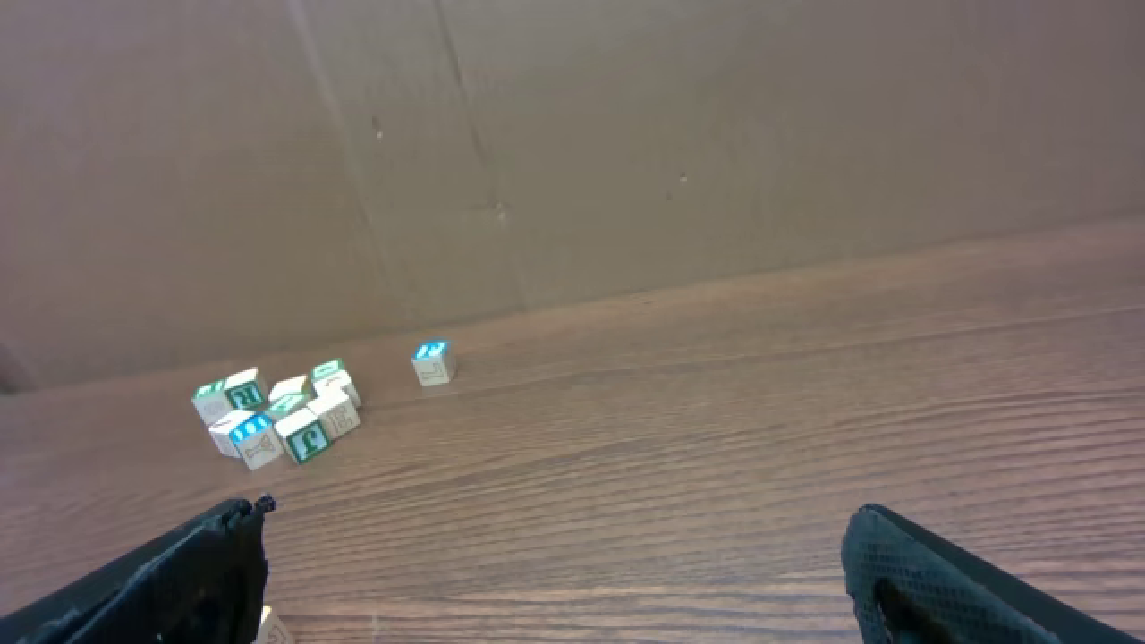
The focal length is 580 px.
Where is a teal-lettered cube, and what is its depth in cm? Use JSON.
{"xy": [244, 387], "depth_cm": 58.2}
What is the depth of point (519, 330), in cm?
61.9
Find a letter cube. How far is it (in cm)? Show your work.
Position in the image: (435, 364)
Edge pixels: (427, 342), (441, 383)
Size in pixels = √((441 − 427)² + (383 − 342)²) = 43 px
Real size ≈ 4.0 cm
Depth = focal length × real size ÷ size in pixels = 580 × 4.0 ÷ 43 = 54.0 cm
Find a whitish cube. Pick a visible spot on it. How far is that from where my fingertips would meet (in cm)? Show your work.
Where the fingertips would meet: at (566, 532), depth ≈ 9.5 cm
Whitish cube: at (331, 405), depth ≈ 49.4 cm
Forward = object depth − fingertip depth = 49.4 − 9.5 = 39.9 cm
Right of the fingertips ≈ -20.1 cm
Down from the fingertips ≈ 3.8 cm
Total distance = √(forward² + right² + down²) = √(39.9² + (-20.1)² + 3.8²) = 44.8 cm
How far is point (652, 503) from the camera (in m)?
0.35
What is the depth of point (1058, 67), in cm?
49.1
